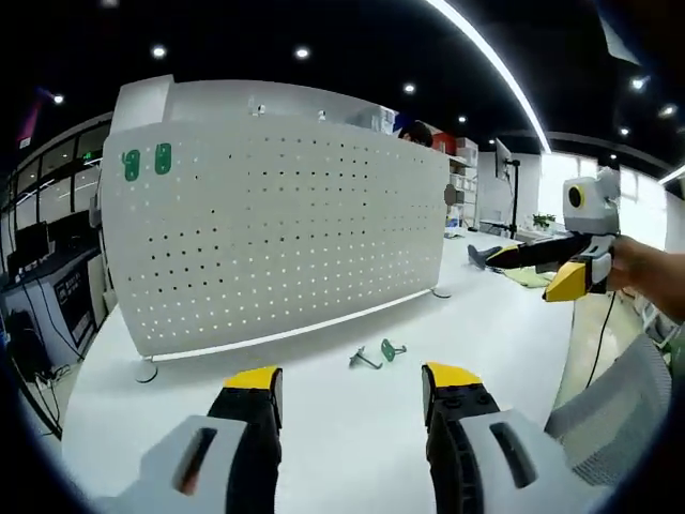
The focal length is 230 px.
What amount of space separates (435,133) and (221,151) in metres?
4.663

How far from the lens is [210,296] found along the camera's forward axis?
0.296 meters

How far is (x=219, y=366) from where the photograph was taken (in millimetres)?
288

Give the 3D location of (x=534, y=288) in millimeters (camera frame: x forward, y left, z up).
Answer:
(585, -650, -92)

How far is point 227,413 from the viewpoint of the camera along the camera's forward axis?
0.057 m

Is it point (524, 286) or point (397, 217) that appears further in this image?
point (524, 286)

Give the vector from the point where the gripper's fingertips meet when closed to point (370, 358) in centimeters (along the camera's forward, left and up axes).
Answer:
(21.6, -3.9, -10.4)

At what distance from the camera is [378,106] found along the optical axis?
2.438 m

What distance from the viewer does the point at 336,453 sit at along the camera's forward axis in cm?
17.7

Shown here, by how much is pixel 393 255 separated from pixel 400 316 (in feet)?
0.434

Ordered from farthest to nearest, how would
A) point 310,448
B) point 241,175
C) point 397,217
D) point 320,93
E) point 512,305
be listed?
point 320,93, point 512,305, point 397,217, point 241,175, point 310,448

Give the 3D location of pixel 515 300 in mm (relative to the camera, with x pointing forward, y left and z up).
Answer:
(513, -480, -110)

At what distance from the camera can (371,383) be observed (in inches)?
11.21

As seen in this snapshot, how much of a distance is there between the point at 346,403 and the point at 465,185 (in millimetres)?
4514

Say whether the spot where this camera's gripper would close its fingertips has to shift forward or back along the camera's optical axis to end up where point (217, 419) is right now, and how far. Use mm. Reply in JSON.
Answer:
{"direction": "back", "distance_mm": 73}

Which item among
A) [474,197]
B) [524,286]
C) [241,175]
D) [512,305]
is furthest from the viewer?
[474,197]

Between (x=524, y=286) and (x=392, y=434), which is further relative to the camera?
(x=524, y=286)

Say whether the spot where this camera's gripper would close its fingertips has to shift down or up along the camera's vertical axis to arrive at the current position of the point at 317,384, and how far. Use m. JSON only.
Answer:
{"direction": "down", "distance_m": 0.120}

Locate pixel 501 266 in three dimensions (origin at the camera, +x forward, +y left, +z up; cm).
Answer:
(23.0, -18.7, -0.5)

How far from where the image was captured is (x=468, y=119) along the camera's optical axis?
3326mm

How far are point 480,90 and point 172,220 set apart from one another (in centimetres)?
416.4

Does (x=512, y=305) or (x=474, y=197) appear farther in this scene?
(x=474, y=197)

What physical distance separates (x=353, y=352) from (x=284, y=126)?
14.74 inches

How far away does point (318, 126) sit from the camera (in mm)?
314

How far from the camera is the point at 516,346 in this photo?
32.8 cm

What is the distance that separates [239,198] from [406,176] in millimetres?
327

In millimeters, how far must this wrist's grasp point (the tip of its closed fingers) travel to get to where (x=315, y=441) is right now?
166
